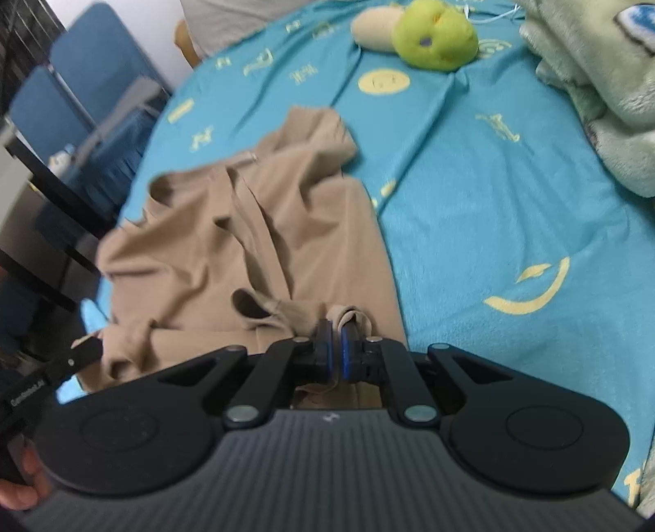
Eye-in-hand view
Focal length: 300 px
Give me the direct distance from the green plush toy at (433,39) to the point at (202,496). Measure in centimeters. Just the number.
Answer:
43.0
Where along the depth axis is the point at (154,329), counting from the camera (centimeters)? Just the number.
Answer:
19.4
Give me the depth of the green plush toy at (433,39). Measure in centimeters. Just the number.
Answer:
29.7
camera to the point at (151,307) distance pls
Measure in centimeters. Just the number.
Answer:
21.5
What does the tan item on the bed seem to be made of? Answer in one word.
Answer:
Fabric
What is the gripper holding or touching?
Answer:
The gripper is pinching part of a tan piece of clothing.
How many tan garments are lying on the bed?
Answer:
There is one tan garment on the bed.
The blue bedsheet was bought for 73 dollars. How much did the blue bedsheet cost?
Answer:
73 dollars
